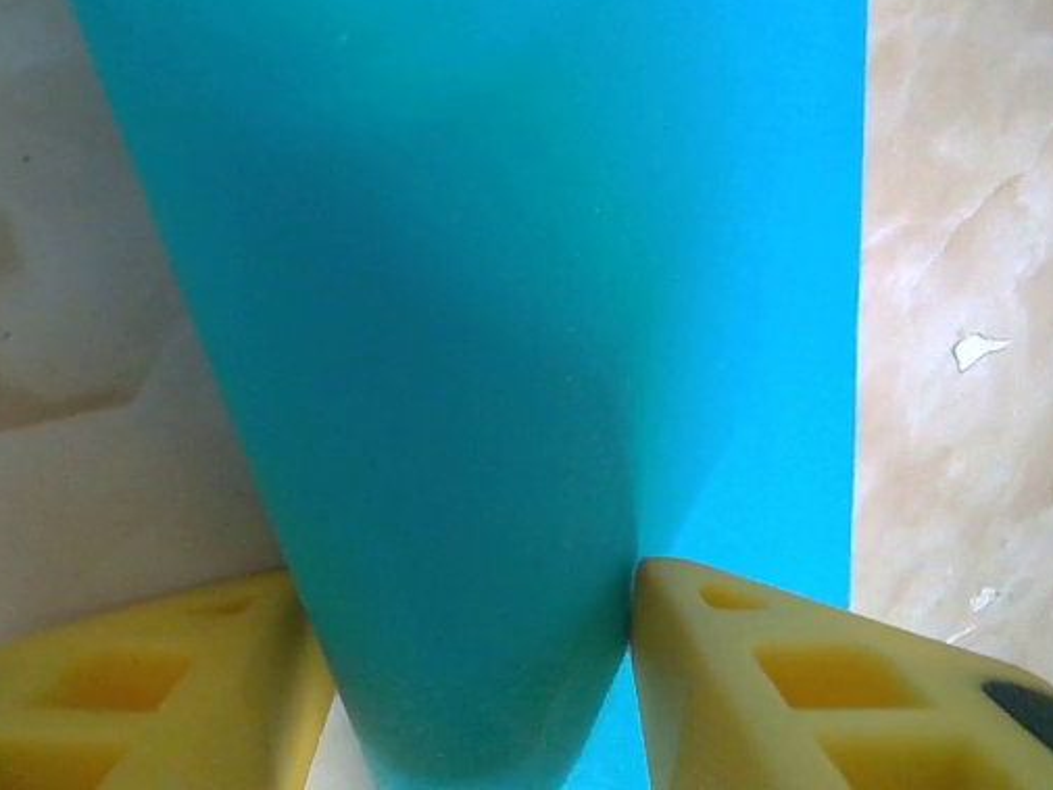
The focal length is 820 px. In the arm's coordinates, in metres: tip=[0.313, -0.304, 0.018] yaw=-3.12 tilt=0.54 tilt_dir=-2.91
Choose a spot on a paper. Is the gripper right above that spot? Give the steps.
Paper: at (480, 207)
Spot straight below the gripper: (472, 596)
Offset right in the image ≈ -0.001 m
Offset up in the image ≈ 0.046 m
Image right, in the arm's axes = (cos(yaw), sin(yaw)) = (cos(-3.12), sin(-3.12)) = (-1.000, -0.022)
Image up, in the arm's axes = (-sin(yaw), cos(yaw)) = (0.022, -1.000)
Move = offset right * image right + offset up * image up = -0.001 * (-1.000, -0.022) + 0.046 * (0.022, -1.000) = (0.002, -0.046) m
Goal = tip + move = (0.313, -0.304) + (0.002, -0.046) = (0.315, -0.350) m
Length of the move = sqrt(0.002^2 + (-0.046)^2) = 0.046 m
Lined up (within 0.02 m)? 0.046 >= 0.02, so no
